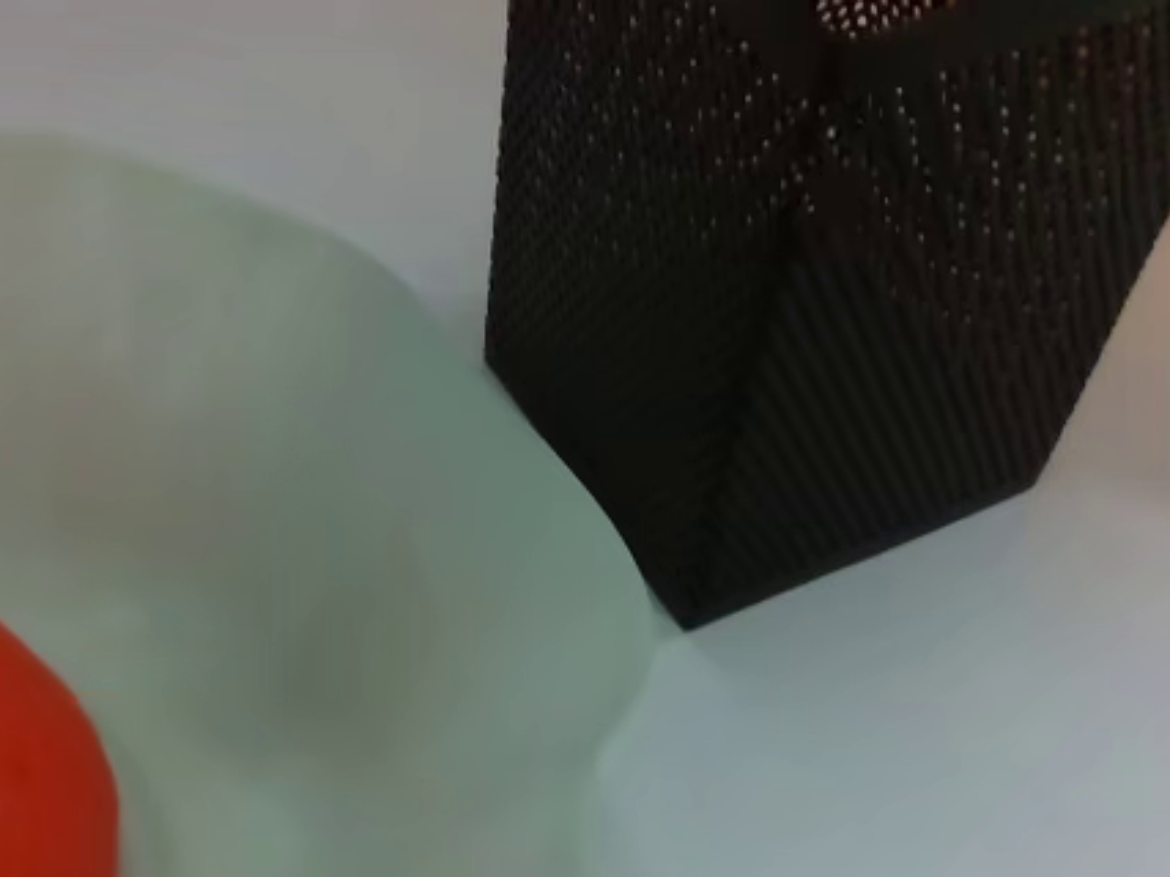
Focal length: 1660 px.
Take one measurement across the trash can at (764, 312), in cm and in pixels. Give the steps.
Actual size ≈ 10.1 cm
Edges: (489, 312), (1116, 312)
Apparent size = 1116 - 489 = 627 px
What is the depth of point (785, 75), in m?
0.198
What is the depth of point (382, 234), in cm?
33.6
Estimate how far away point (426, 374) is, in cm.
24.2
